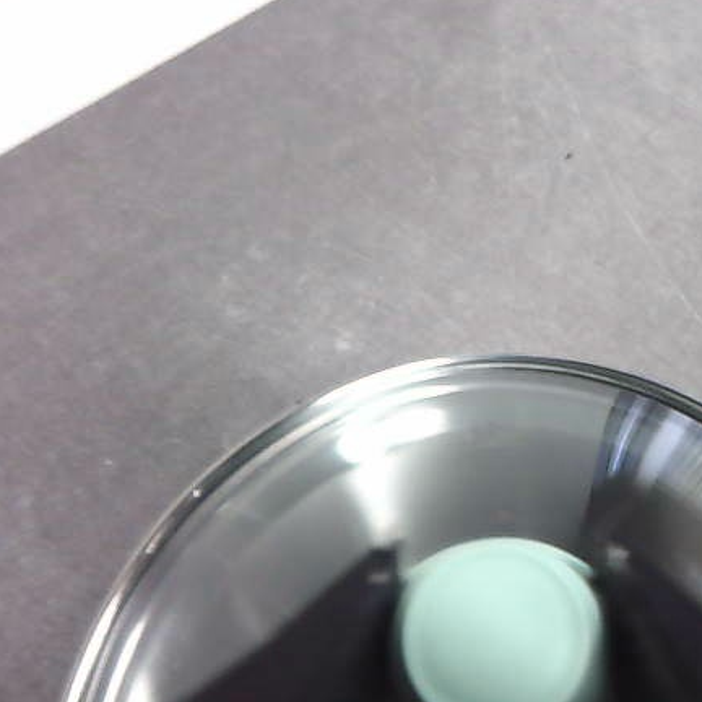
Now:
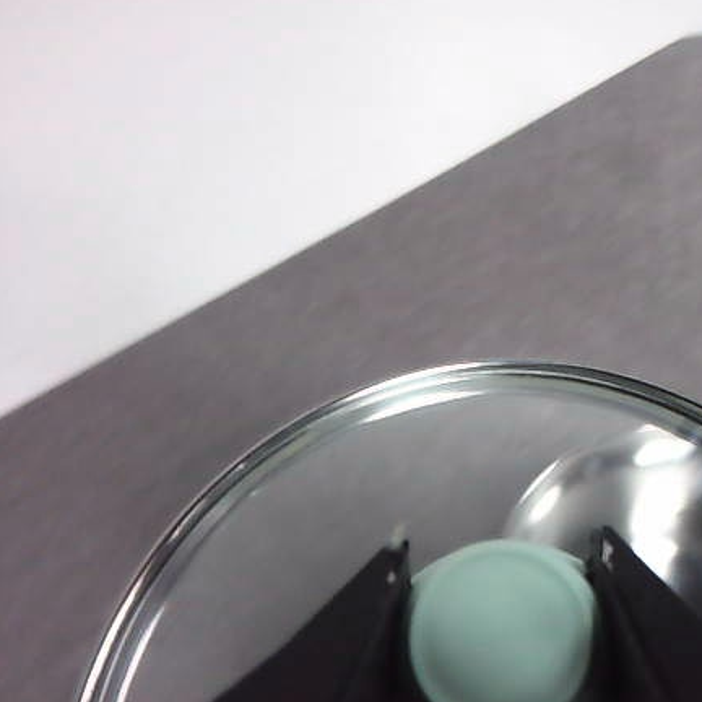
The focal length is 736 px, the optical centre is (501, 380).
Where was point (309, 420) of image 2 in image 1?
moved
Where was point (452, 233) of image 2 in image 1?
[211, 117]
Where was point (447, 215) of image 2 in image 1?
[205, 94]
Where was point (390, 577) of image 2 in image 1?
on the gripper
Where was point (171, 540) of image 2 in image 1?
moved
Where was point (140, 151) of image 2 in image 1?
out of view
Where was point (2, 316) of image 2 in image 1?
out of view
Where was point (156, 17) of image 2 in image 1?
out of view
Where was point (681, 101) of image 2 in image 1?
out of view
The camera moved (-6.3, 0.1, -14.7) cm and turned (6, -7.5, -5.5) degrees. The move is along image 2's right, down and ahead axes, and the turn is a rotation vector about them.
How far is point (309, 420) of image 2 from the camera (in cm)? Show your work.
In image 1: it moved, so can't triangulate
Depth: about 16.8 cm
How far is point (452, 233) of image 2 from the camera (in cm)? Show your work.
In image 1: (211, 117)
Lens distortion: small
Without the rotation = (211, 117) rotated by (-6, 7.5, 5.5) degrees = (345, 189)
Parallax in x = 345 - 452 = -107 px
Pixels from centre = 345 - 501 = -156 px
Depth = (focal length * move right - pixels from centre * move ahead) / parallax = (736 * (-6.3) - (-156) * (-14.7)) / (-107) = (-4636.8 - 2293.2) / (-107) = -6930 / (-107) = 64.8 cm
